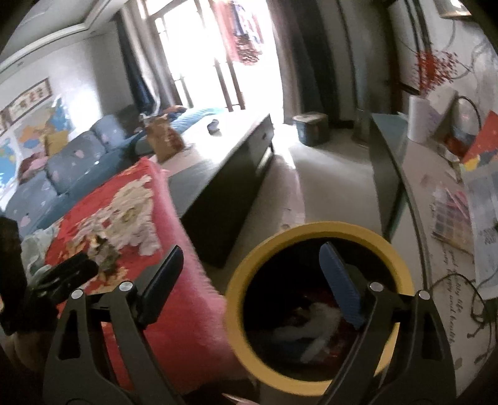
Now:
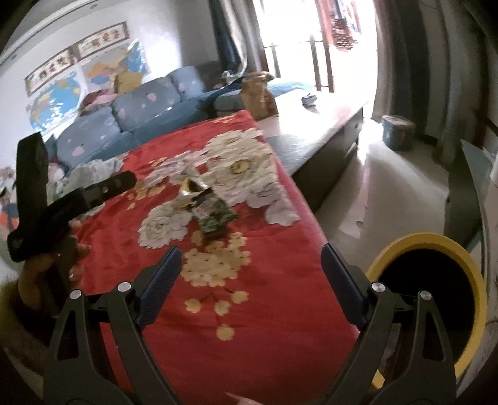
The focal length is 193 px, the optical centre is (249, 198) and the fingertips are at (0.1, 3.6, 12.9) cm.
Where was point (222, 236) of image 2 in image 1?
[114, 271]
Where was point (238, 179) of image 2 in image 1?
[127, 226]
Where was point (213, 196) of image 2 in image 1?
[106, 244]
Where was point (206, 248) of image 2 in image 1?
[107, 282]
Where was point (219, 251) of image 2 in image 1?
[113, 282]
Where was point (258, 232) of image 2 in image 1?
[134, 263]
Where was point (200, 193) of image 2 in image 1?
[100, 244]
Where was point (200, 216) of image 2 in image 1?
[100, 260]
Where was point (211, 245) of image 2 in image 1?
[109, 280]
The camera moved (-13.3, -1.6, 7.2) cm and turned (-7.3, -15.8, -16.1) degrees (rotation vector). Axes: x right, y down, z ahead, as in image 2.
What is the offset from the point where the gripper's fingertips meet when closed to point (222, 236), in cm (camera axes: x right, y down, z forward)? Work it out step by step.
Same point in image 1: (114, 271)
Lens distortion: too large to triangulate
Depth by eye ≈ 23.5 cm
Right of the camera = (x − centre x) × depth ÷ focal length = (222 − 249) × 23.5 ÷ 193 = -3.3 cm
Down from the camera = (y − centre y) × depth ÷ focal length = (236 − 198) × 23.5 ÷ 193 = 4.6 cm
From the fingertips = (right, down, depth) − fingertips = (-3.3, 4.6, 23.5) − (0.1, 3.6, 12.9) = (-3.4, 1.0, 10.6) cm
Between the fingers? no
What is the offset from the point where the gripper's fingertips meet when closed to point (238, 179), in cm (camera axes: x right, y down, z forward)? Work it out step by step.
Same point in image 1: (127, 226)
Lens distortion: too large to triangulate
Depth by eye ≈ 31.9 cm
Right of the camera = (x − centre x) × depth ÷ focal length = (238 − 249) × 31.9 ÷ 193 = -1.8 cm
Down from the camera = (y − centre y) × depth ÷ focal length = (179 − 198) × 31.9 ÷ 193 = -3.1 cm
From the fingertips = (right, down, depth) − fingertips = (-1.8, -3.1, 31.9) − (0.1, 3.6, 12.9) = (-1.9, -6.7, 19.0) cm
Between the fingers? no
